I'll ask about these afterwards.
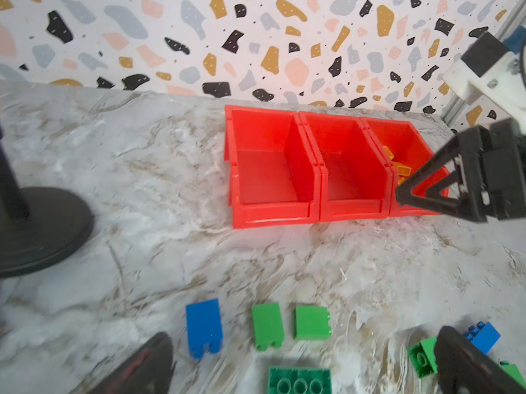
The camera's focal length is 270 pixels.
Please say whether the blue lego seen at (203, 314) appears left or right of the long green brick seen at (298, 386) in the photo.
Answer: left
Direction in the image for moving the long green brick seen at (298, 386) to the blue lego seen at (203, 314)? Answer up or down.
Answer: up
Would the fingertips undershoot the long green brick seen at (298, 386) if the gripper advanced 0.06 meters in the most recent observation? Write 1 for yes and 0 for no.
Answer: 1
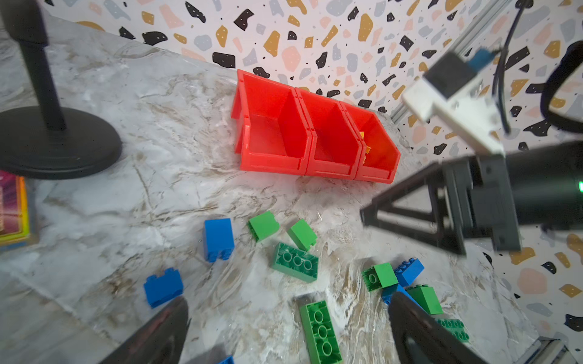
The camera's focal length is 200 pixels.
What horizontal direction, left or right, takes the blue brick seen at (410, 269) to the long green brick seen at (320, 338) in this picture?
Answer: left
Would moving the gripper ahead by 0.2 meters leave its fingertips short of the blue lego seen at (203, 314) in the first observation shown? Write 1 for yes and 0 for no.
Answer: 0
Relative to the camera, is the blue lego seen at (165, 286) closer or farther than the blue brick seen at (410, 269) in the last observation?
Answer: closer
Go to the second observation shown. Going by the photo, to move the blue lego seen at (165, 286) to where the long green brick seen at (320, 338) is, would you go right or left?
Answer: right
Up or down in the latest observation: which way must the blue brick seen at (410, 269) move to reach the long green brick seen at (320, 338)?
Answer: down
